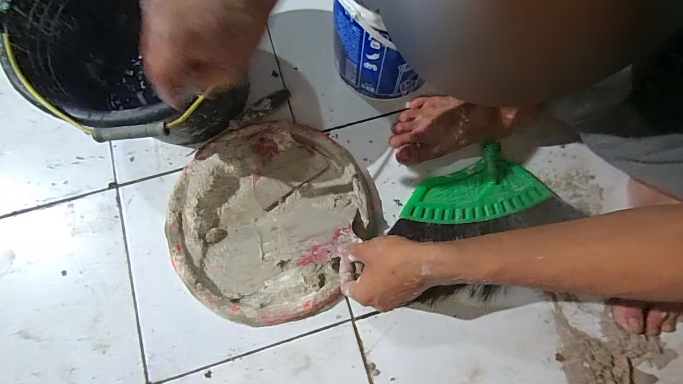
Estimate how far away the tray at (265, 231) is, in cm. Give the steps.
Edges: (164, 223), (380, 223)
True size ≈ 31.9 cm
Apparent size = 380 - 164 = 216 px
Focal length ≈ 340 px
Distance from the camera = focal length * true size / apparent size = 340 * 31.9 / 216 = 50.2 cm
